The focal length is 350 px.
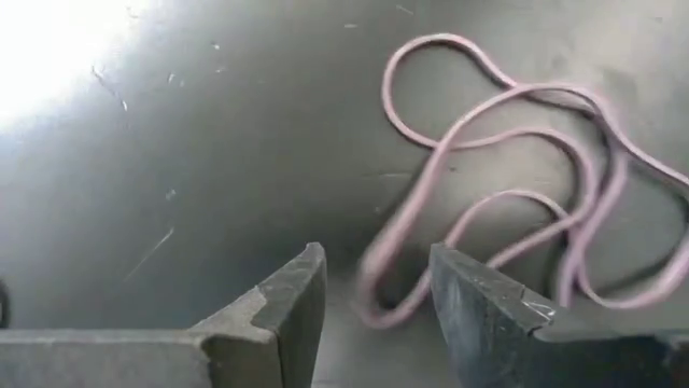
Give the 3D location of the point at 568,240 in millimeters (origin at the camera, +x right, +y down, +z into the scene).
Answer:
(71, 14, 110)

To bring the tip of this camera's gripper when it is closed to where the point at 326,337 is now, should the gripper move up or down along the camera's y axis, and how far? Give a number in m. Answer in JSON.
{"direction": "down", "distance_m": 0.028}

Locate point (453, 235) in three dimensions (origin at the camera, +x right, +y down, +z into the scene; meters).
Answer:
(0.034, 0.012, 0.113)

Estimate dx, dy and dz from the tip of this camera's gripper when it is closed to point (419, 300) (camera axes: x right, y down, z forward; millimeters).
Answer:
(14, 15, 5)

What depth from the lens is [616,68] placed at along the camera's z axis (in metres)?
0.107

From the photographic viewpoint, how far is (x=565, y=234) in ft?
0.362

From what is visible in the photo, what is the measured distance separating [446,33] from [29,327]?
0.178m

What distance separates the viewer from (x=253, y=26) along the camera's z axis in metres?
0.115

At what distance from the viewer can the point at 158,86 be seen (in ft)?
0.387

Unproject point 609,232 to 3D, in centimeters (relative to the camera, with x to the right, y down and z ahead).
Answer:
(8.3, 1.1, 10.9)

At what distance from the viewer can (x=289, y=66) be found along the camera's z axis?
114 millimetres

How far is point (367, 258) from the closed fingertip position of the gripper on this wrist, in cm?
0.7

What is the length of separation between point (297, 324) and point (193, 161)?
0.075 metres

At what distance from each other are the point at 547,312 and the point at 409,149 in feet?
0.208

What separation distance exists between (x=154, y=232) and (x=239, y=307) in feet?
0.242

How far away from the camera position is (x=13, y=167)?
0.124 metres

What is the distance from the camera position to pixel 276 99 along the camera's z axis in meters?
0.115

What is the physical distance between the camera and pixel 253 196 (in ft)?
0.386

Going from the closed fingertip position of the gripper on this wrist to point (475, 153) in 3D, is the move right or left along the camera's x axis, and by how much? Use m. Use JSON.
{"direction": "right", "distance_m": 0.031}

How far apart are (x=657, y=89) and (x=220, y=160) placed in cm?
14.0

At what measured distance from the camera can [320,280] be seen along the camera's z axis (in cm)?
9.1

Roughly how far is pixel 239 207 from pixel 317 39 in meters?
0.061
